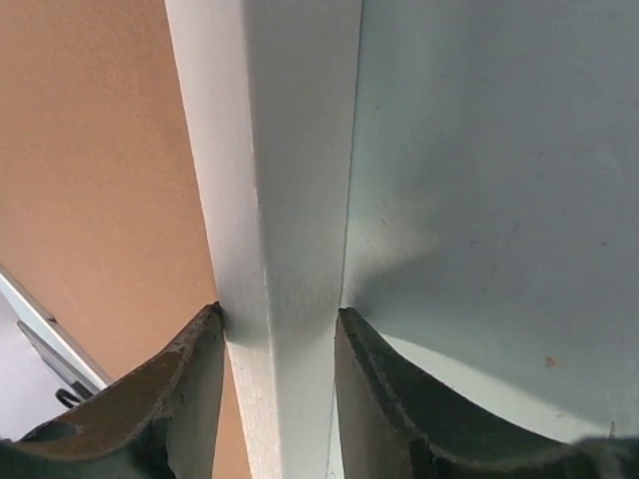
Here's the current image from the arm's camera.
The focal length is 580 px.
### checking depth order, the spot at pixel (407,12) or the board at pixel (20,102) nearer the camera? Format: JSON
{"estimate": "spot at pixel (407,12)"}

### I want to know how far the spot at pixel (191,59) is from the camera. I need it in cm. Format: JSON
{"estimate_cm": 9.6}

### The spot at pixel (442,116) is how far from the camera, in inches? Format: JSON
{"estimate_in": 3.7}

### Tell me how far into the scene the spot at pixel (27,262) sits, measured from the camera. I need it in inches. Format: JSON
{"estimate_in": 14.4}

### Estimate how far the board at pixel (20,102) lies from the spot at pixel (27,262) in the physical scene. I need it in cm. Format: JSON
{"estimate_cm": 18.1}

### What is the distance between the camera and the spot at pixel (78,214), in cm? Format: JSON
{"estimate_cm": 24.0}

